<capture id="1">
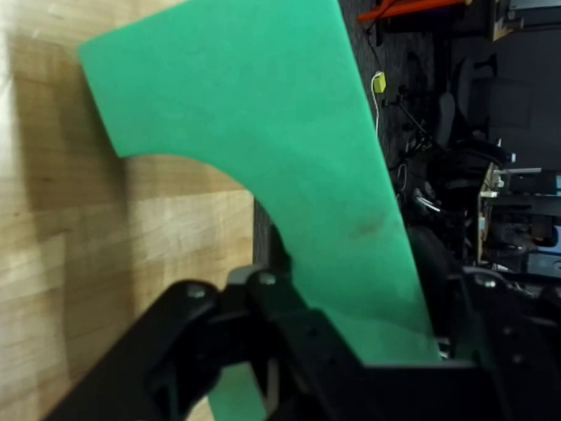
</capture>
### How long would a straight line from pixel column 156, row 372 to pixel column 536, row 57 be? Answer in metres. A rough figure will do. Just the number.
4.9

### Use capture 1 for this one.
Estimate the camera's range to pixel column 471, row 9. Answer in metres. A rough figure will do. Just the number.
3.5

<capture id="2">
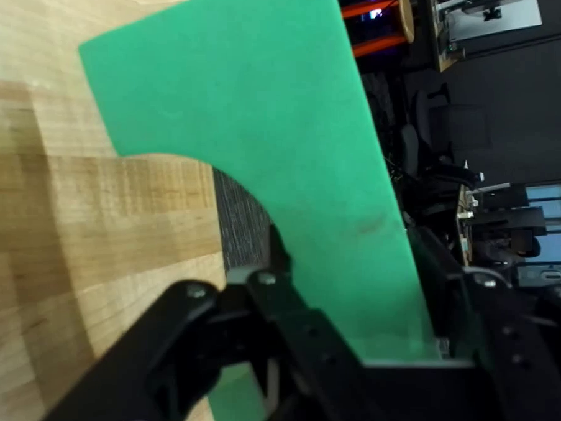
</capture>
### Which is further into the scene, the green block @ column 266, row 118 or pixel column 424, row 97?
pixel column 424, row 97

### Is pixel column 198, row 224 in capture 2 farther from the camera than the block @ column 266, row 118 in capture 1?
Yes

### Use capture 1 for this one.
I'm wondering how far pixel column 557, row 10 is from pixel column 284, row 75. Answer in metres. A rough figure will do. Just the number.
4.9

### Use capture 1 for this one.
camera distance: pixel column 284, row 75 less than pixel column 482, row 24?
Yes

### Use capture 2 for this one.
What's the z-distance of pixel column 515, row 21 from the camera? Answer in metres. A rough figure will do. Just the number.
3.8

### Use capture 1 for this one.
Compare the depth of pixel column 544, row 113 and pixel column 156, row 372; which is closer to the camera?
pixel column 156, row 372

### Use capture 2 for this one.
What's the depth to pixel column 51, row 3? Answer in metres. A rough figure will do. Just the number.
0.2

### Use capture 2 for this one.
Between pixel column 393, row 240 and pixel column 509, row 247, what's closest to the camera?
pixel column 393, row 240

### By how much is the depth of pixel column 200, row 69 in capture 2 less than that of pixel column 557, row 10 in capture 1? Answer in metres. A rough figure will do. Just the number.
3.9

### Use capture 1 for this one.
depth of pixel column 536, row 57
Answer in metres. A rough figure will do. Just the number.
4.2

